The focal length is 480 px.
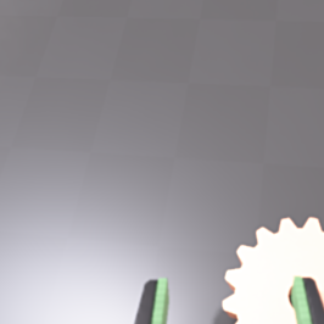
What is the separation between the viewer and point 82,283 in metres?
0.167

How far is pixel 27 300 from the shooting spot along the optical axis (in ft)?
0.554

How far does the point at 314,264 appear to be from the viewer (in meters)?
0.134

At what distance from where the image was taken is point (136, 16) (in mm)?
211

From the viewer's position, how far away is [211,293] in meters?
0.155
